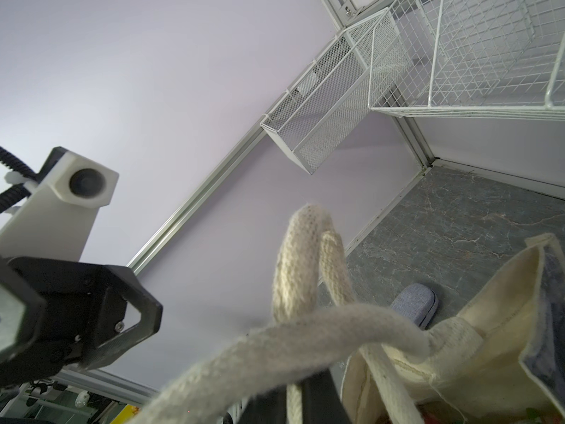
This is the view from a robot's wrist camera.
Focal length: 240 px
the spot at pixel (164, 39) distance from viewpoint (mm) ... 453
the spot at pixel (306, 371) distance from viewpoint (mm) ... 68
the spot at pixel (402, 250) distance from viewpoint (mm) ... 537
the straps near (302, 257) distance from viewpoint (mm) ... 82
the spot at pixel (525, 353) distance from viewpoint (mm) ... 129
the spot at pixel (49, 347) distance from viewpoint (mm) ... 167
